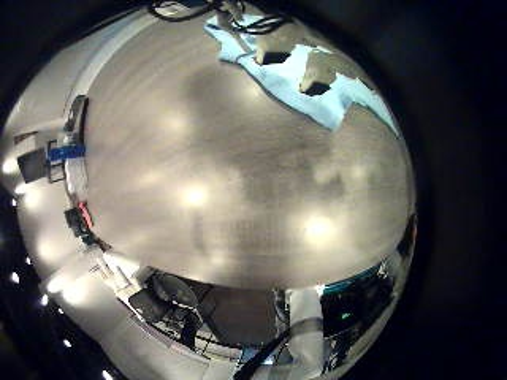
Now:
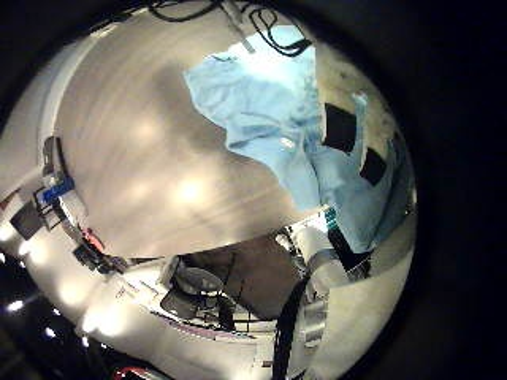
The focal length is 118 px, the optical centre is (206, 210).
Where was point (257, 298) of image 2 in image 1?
[225, 323]
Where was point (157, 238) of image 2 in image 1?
[147, 243]
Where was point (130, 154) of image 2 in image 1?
[149, 145]
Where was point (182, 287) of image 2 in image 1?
[156, 288]
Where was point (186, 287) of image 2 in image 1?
[159, 289]
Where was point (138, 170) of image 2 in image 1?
[151, 166]
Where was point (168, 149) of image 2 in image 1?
[193, 157]
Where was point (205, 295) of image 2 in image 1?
[176, 305]
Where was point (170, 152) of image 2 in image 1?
[193, 161]
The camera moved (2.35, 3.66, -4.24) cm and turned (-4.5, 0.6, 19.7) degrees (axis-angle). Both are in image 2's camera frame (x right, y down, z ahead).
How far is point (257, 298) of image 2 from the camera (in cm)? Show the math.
Same point in image 1: (225, 323)
Lens distortion: too large to triangulate
Estimated depth: about 198.7 cm
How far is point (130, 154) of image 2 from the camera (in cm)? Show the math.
Same point in image 1: (149, 145)
Lens distortion: too large to triangulate
Estimated depth: about 26.2 cm
